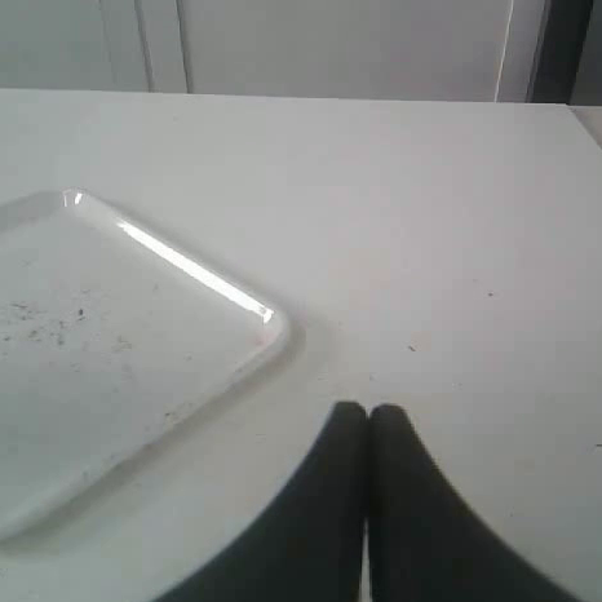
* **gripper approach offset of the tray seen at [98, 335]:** 9.3 inches.
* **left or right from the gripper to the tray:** Left.
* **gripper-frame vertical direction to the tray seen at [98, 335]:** Down.
